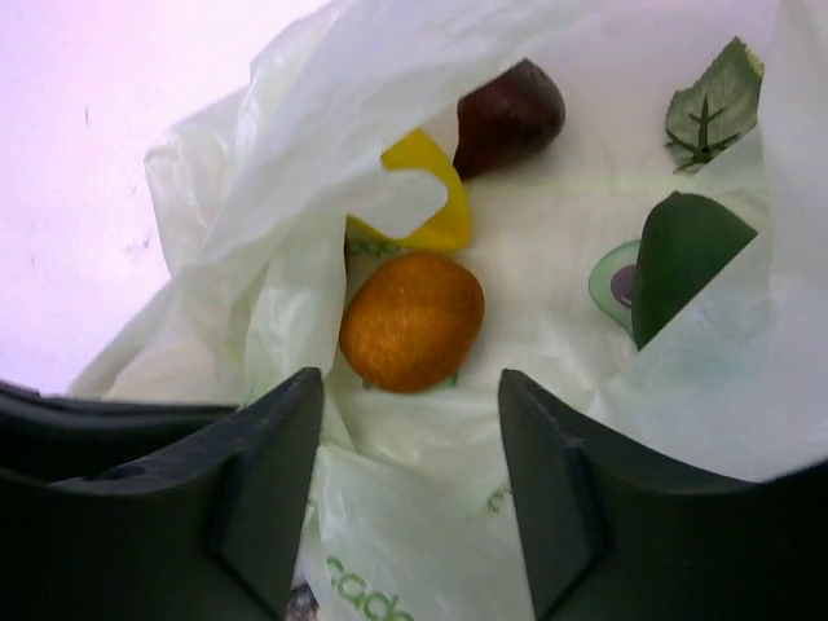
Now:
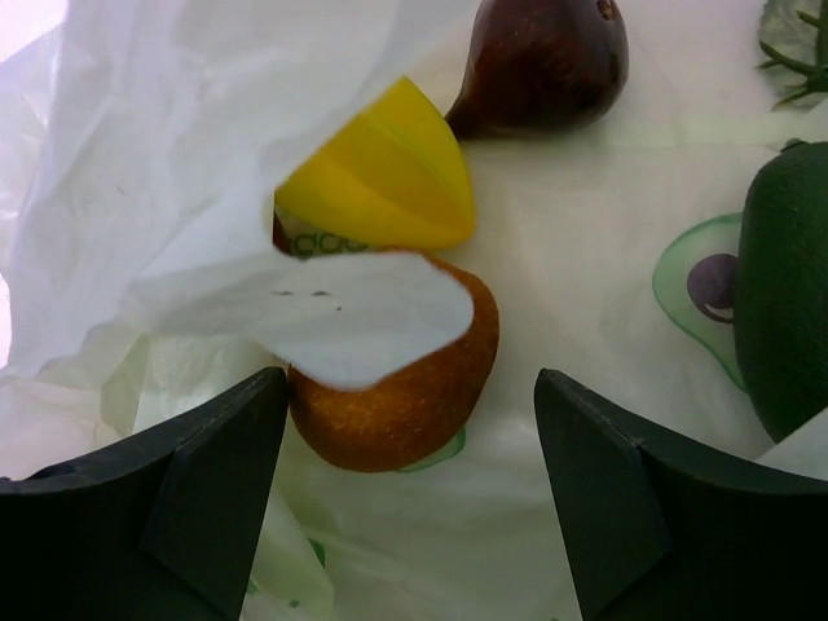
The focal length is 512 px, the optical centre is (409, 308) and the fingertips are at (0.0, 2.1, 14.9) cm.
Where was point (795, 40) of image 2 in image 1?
[687, 130]
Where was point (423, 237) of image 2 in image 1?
[437, 243]
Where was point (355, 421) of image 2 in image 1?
[385, 354]
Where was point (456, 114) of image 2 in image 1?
[458, 159]
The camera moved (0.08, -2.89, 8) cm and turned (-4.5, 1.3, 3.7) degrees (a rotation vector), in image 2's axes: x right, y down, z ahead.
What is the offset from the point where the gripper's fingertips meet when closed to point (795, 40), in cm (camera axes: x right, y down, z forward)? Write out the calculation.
Match in image 1: (687, 130)
Lens distortion: small
Without the rotation = (687, 130) rotated by (4.5, -1.3, -3.7) degrees = (667, 68)
Disparity in x = 667 - 795 = -128 px
Pixels from centre = 667 - 409 = 258 px
Depth = (focal length * move right - pixels from centre * move ahead) / disparity = (512 * 0.08 - 258 * 8) / (-128) = (40.96 - 2064) / (-128) = -2023.04 / (-128) = 15.8 cm
Right of the camera ≈ 12.1 cm
Down from the camera ≈ -8.4 cm
Offset = (right, down, depth) - fingertips = (12.1, -8.4, 15.8) - (0.0, 2.1, 14.9) = (12.1, -10.5, 0.9) cm
Between the fingers? no
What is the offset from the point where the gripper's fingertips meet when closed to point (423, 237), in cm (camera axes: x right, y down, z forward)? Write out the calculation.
Match in image 1: (437, 243)
Lens distortion: small
Without the rotation = (437, 243) rotated by (4.5, -1.3, -3.7) degrees = (420, 200)
Disparity in y = 200 - 237 = -37 px
Pixels from centre = 200 - 308 = -108 px
Depth = (focal length * move down - pixels from centre * move ahead) / disparity = (512 * (-2.89) - (-108) * 8) / (-37) = (-1479.68 - (-864)) / (-37) = -615.68 / (-37) = 16.6 cm
Right of the camera = (x - centre x) * depth / focal length = (423 - 409) * 16.6 / 512 = 0.5 cm
Down from the camera = (y - centre y) * depth / focal length = (237 - 308) * 16.6 / 512 = -2.3 cm
Offset = (right, down, depth) - fingertips = (0.5, -2.3, 16.6) - (0.0, 2.1, 14.9) = (0.5, -4.4, 1.7) cm
Between the fingers? no
